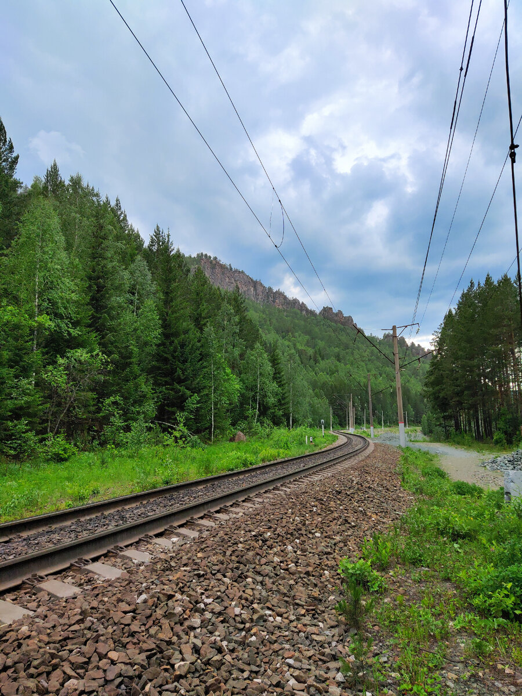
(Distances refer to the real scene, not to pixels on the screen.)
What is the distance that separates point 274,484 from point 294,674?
8.39 metres

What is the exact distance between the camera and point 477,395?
121 feet

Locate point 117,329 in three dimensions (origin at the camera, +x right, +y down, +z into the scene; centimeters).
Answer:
(-876, -111, 2181)

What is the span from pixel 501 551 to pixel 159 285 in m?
26.7

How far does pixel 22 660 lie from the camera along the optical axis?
2602 mm

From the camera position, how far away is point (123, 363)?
22.4m

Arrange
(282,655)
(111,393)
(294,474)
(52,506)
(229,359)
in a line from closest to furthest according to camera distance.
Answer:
1. (282,655)
2. (52,506)
3. (294,474)
4. (111,393)
5. (229,359)

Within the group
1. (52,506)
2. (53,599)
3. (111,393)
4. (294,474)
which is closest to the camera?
(53,599)

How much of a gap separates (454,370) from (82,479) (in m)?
39.4

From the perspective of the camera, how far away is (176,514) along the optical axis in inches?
274

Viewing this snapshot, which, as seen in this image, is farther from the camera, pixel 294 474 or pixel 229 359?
pixel 229 359

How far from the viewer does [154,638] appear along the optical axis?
2.99 m

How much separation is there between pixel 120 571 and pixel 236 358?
116 feet

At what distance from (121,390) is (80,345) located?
3.62 m

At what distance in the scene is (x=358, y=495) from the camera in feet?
30.4

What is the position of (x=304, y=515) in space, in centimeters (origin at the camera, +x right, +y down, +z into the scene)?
(84, 323, 689)

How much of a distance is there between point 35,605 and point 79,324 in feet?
57.3

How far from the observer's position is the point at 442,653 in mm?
3246

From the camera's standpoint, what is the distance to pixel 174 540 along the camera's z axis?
5852 millimetres

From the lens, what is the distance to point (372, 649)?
329 cm

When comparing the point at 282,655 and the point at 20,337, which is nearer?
the point at 282,655

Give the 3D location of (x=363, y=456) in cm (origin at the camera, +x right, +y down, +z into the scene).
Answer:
(607, 641, 2119)

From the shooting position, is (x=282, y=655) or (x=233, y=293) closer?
(x=282, y=655)
